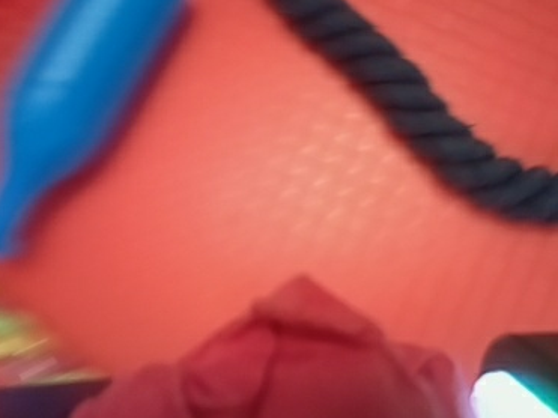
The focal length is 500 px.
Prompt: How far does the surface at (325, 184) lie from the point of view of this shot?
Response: 0.167 m

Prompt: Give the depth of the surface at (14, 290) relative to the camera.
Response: 0.175 m

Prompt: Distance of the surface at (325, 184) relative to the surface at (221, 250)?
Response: 0.041 m

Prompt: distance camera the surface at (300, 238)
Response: 0.166 m

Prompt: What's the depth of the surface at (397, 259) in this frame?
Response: 0.162 m

